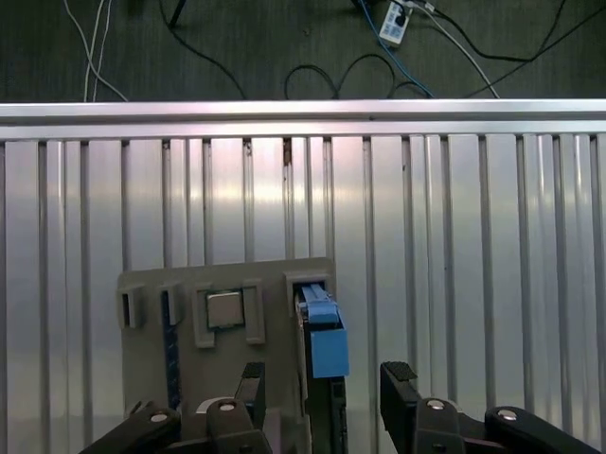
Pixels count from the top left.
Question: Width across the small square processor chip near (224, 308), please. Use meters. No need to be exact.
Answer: Close to 0.03 meters.

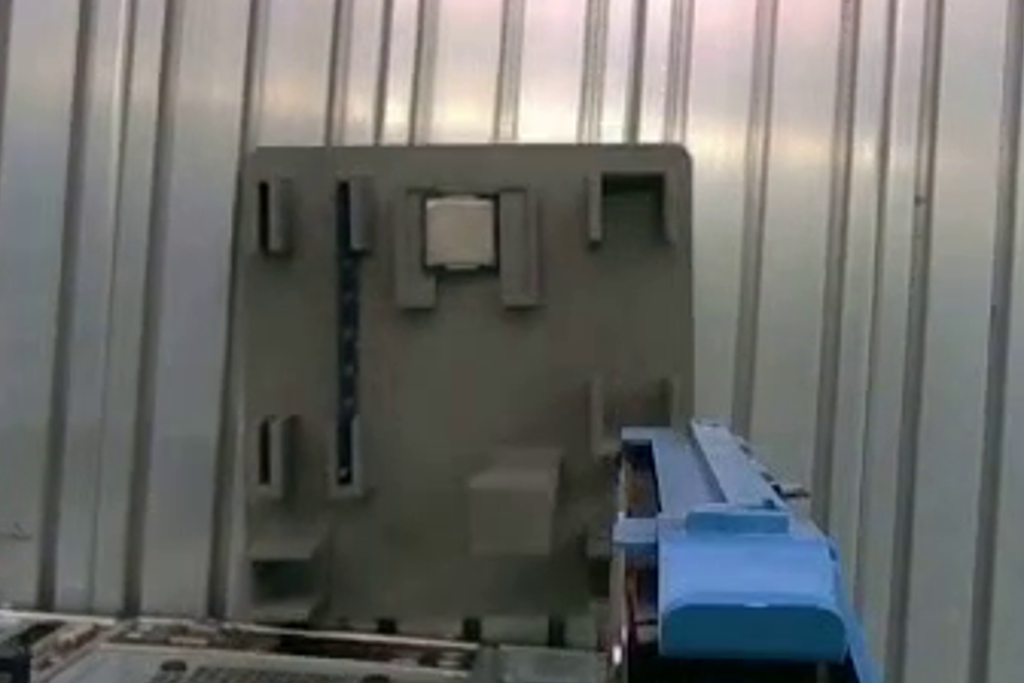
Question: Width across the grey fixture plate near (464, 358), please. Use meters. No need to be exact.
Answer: Close to 0.21 meters.

